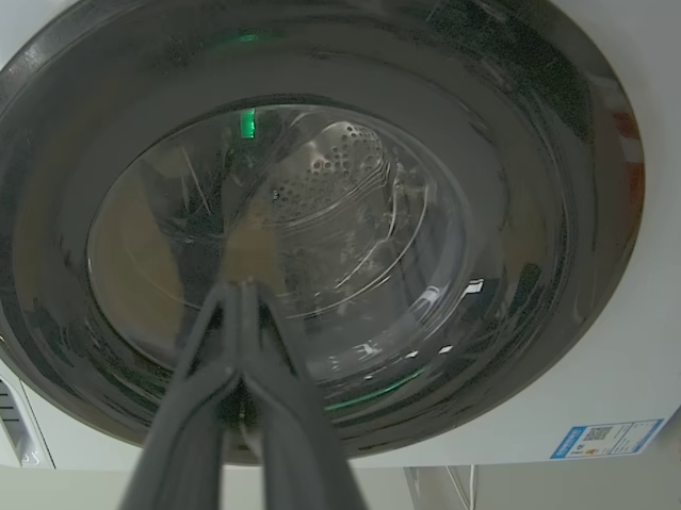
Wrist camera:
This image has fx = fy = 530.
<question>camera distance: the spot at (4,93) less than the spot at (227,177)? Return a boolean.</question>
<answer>True</answer>
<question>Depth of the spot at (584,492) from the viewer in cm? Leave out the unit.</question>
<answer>88.0</answer>
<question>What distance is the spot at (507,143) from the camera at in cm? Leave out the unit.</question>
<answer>36.2</answer>
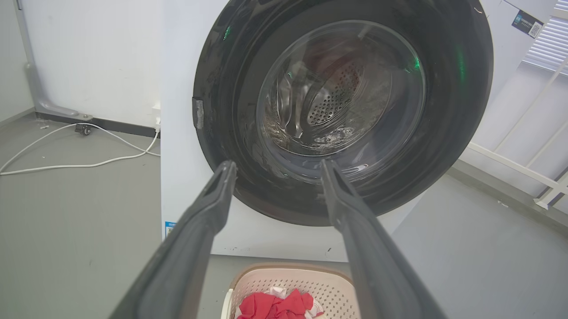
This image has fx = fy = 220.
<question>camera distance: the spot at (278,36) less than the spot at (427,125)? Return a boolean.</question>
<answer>True</answer>
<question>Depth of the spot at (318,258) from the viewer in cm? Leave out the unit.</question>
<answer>66.4</answer>
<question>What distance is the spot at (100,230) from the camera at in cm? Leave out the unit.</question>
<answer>61.1</answer>
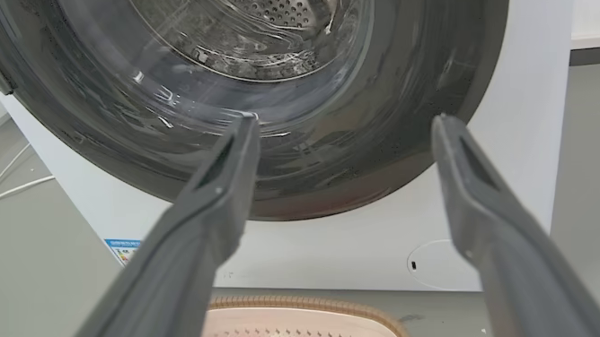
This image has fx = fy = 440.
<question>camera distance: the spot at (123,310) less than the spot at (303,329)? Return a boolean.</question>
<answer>True</answer>
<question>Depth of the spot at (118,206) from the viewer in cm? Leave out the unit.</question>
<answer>64.1</answer>
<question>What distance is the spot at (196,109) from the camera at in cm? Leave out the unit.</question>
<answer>49.1</answer>
